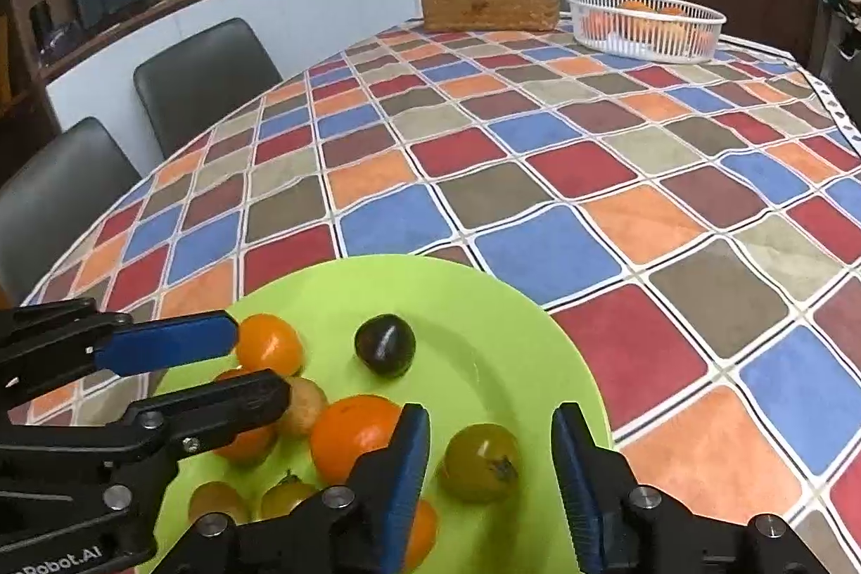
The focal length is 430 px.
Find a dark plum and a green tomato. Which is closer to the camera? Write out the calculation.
Dark plum: at (384, 343), depth ≈ 18.2 cm
Green tomato: at (482, 461), depth ≈ 14.4 cm
Depths: 14.4 < 18.2
Closer: green tomato
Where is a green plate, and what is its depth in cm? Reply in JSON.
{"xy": [527, 349], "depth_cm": 18.3}
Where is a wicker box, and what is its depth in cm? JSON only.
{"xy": [489, 3], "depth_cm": 65.3}
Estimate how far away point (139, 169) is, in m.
0.742
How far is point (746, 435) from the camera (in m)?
0.161
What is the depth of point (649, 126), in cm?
36.4
